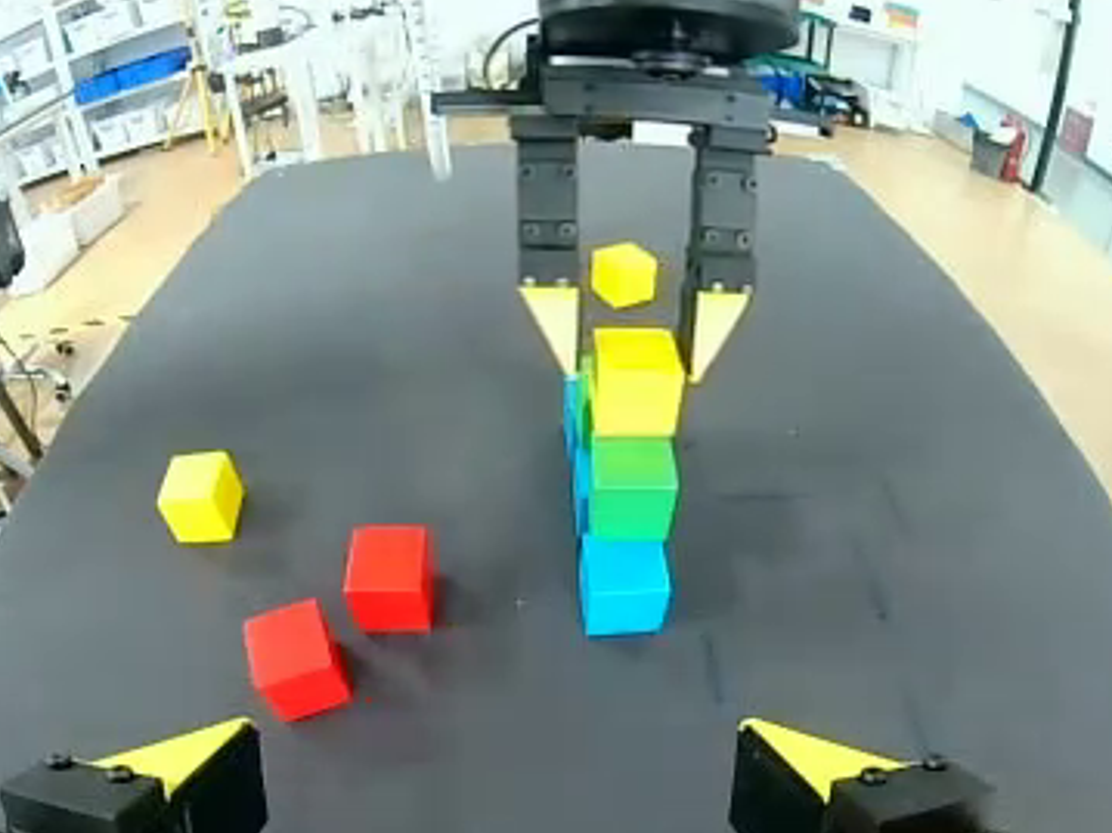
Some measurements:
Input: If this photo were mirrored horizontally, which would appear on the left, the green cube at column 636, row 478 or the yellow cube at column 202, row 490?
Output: The green cube
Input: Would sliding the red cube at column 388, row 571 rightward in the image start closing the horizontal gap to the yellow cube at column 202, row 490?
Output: No
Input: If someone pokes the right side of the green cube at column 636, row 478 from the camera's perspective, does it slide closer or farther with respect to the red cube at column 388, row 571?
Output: Closer
